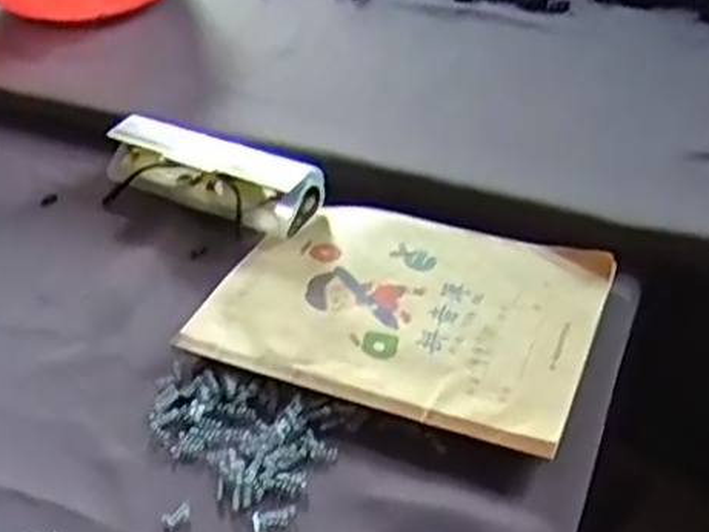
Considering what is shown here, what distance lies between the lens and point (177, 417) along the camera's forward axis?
44.2 cm

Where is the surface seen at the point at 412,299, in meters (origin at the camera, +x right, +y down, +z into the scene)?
(0.033, 0.019, 0.486)

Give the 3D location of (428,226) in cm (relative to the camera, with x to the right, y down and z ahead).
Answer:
(4.5, -2.4, 52.5)

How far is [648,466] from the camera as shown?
0.700 m

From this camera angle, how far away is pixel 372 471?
417 mm

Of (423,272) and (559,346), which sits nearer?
(559,346)

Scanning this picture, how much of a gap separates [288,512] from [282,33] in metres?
0.464

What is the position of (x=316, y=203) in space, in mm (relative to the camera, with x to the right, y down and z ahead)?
(-24, -40, 552)

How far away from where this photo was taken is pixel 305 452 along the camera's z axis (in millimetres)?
422

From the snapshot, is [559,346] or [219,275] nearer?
[559,346]

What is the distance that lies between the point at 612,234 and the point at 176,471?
292mm

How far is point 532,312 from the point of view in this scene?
18.74 inches

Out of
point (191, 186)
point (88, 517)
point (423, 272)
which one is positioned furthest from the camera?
point (191, 186)

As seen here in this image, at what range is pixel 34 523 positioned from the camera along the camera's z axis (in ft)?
1.316

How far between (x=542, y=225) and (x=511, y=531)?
0.210 m

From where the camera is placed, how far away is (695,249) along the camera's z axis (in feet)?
1.660

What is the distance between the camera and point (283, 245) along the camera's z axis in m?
0.529

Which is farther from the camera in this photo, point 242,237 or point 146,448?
point 242,237

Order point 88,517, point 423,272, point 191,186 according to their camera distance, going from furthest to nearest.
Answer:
point 191,186
point 423,272
point 88,517

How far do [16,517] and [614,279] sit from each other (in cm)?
33.4

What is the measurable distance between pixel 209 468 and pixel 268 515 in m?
0.043

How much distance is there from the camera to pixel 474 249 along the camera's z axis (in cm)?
51.3

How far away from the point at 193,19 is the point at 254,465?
48.3 cm
